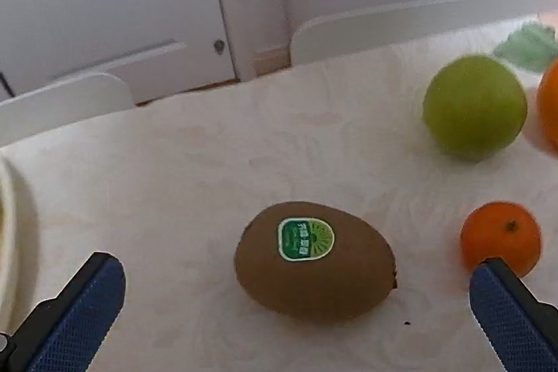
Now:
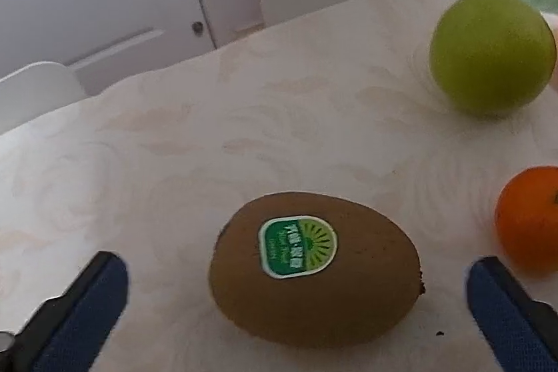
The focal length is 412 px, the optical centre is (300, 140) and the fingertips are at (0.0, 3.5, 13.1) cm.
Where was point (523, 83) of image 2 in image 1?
[496, 134]
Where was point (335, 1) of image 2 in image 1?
[352, 51]
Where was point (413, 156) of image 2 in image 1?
[400, 184]
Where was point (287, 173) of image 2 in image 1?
[299, 188]
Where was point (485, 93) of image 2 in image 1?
[464, 140]
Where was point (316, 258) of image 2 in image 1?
[319, 249]
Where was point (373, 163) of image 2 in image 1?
[368, 186]
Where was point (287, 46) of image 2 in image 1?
[309, 84]
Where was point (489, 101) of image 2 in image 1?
[467, 147]
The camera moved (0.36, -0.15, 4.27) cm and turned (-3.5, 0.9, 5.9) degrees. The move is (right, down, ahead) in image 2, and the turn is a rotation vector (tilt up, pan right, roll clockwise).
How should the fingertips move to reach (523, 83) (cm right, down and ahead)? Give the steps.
Same point in image 1: (496, 134)
Lens distortion: too large to triangulate
Depth by eye: about 14.3 cm
Right of the camera: about 8.7 cm
Down from the camera: about -2.3 cm
From the fingertips = (right, down, depth) - fingertips = (8.7, -2.3, 14.3) - (0.0, 3.5, 13.1) = (8.7, -5.8, 1.2) cm
Between the fingers? no
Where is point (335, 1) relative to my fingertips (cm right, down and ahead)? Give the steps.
Same point in image 1: (352, 51)
Lens distortion: too large to triangulate
Depth by eye: about 21.2 cm
Right of the camera: about 1.9 cm
Down from the camera: about -7.5 cm
From the fingertips = (right, down, depth) - fingertips = (1.9, -7.5, 21.2) - (0.0, 3.5, 13.1) = (1.9, -11.0, 8.1) cm
Between the fingers? no
